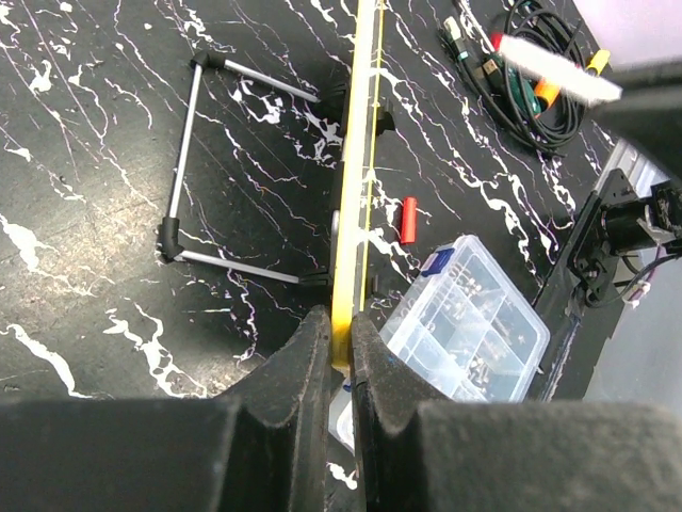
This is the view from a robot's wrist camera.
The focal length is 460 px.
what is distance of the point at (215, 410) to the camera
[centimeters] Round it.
3 centimeters
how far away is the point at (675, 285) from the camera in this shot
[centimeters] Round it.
67 centimeters
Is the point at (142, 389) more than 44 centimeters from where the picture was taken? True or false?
false
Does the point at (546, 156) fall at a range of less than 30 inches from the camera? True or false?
true
